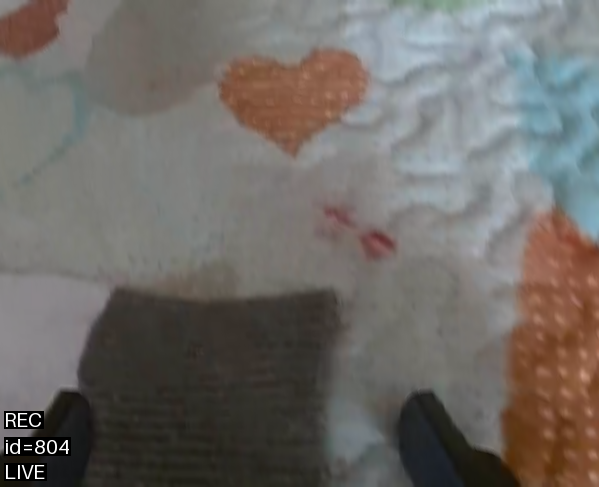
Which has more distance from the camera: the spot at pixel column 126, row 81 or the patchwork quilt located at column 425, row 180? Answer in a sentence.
Of the two, the patchwork quilt located at column 425, row 180 and the spot at pixel column 126, row 81, the farther is the spot at pixel column 126, row 81.
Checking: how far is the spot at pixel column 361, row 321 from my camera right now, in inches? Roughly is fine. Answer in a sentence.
The camera is separated from the spot at pixel column 361, row 321 by 5 inches.
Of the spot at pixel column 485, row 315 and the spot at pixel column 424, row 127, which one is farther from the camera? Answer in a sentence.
Checking the spot at pixel column 424, row 127 against the spot at pixel column 485, row 315, the farther from the camera turns out to be the spot at pixel column 424, row 127.
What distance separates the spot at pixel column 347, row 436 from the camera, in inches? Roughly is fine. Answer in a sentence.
Seen from the camera, the spot at pixel column 347, row 436 lies at a depth of 5 inches.
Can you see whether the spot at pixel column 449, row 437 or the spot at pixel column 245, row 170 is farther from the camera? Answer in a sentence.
Checking the spot at pixel column 449, row 437 against the spot at pixel column 245, row 170, the farther from the camera turns out to be the spot at pixel column 245, row 170.
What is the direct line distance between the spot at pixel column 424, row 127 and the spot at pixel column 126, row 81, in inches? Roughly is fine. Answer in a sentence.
The straight-line distance between the spot at pixel column 424, row 127 and the spot at pixel column 126, row 81 is 5 inches.
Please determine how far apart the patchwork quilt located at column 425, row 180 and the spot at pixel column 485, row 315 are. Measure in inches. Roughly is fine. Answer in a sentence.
The estimated distance from the spot at pixel column 485, row 315 to the patchwork quilt located at column 425, row 180 is 2 inches.
